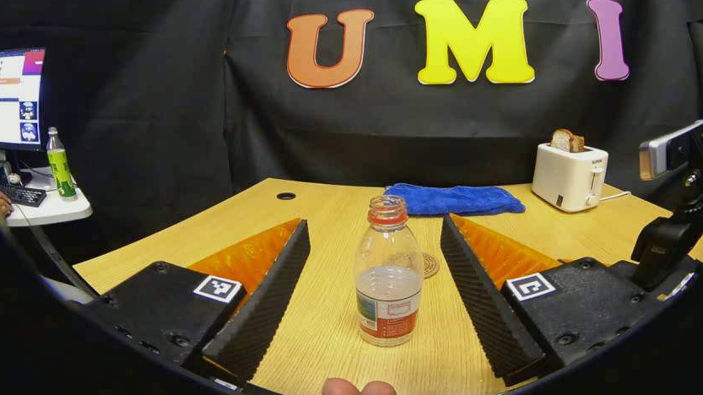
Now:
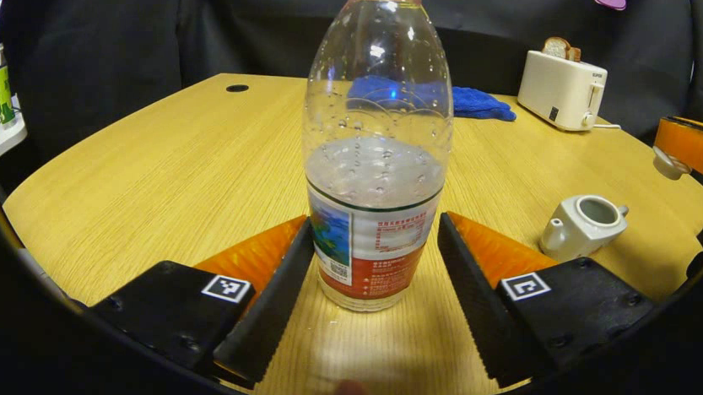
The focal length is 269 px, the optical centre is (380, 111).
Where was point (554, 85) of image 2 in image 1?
[559, 176]
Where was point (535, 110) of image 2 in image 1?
[545, 197]
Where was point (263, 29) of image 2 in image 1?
[304, 140]
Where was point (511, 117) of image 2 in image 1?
[521, 209]
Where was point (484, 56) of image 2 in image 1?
[500, 153]
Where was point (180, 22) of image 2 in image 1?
[226, 126]
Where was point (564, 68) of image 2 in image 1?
[566, 161]
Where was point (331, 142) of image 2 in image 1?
[363, 284]
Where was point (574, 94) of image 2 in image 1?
[576, 182]
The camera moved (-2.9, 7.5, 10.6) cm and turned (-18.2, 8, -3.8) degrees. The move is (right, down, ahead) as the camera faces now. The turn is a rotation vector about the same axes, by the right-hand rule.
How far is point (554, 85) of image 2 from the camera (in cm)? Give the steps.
In image 1: (559, 176)
Lens distortion: too large to triangulate
Estimated depth ≈ 44.0 cm
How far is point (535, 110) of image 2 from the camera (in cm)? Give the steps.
In image 1: (545, 197)
Lens distortion: too large to triangulate
Estimated depth ≈ 49.6 cm
